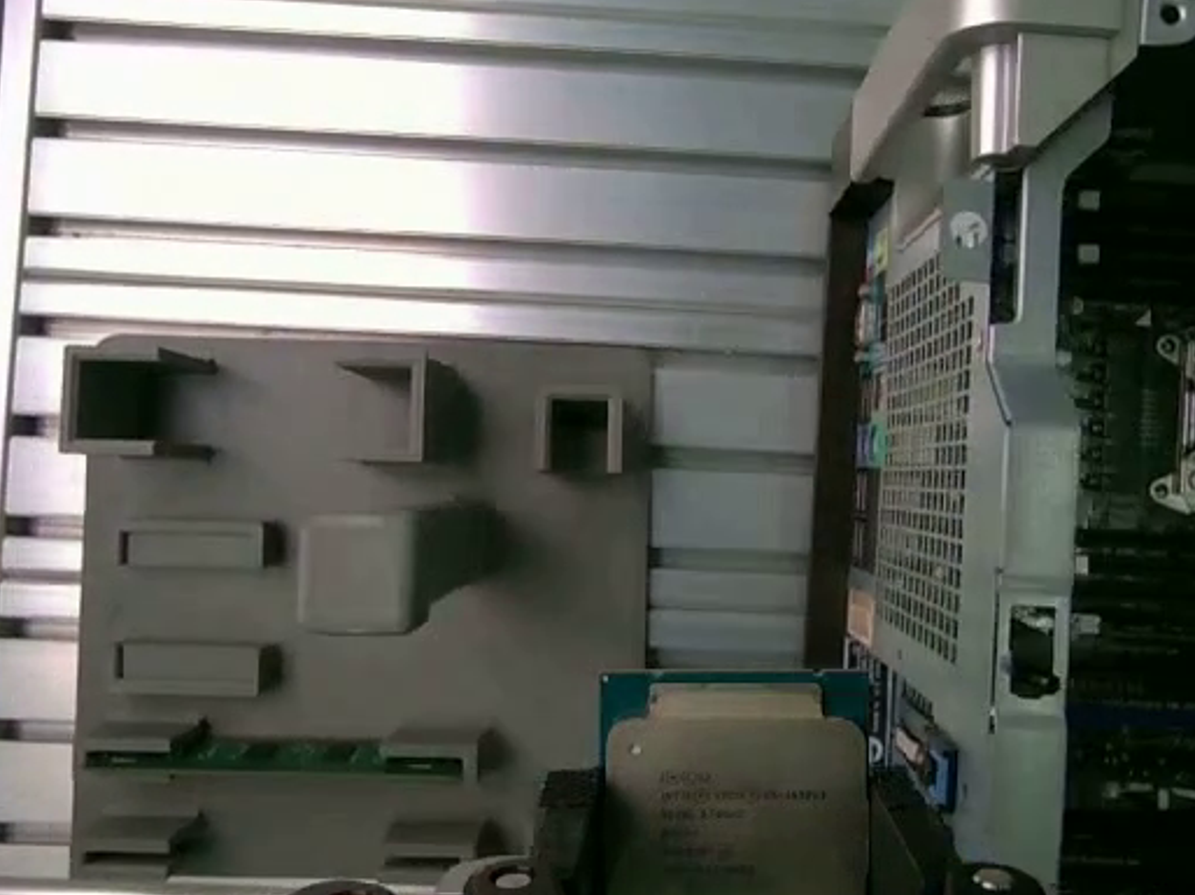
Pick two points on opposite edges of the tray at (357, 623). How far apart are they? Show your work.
True size ≈ 21.8 cm
Edges: (82, 605), (643, 613)
Size in the image = √((643 − 82)² + (613 − 605)²) = 561 px
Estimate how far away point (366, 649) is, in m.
0.36
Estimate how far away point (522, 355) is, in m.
0.36
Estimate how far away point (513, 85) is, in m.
0.37
